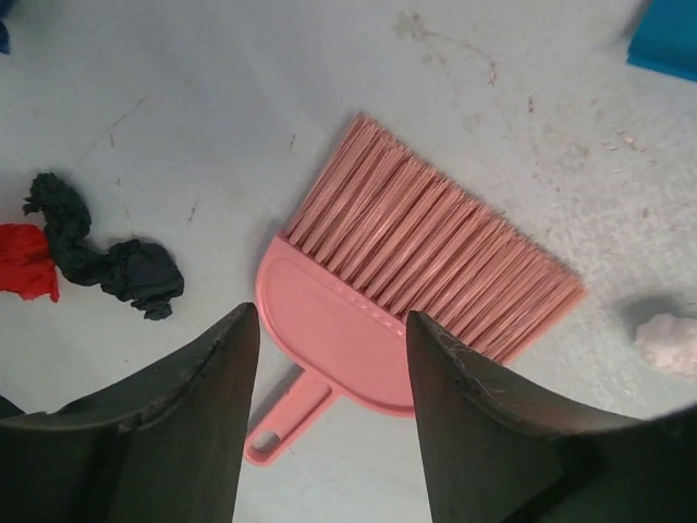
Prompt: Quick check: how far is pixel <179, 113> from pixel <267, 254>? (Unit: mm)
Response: 70 mm.

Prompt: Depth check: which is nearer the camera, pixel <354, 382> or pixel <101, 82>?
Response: Pixel <101, 82>.

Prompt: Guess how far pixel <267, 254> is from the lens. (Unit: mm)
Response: 208 mm.

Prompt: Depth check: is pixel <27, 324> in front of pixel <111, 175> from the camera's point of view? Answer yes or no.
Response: No.

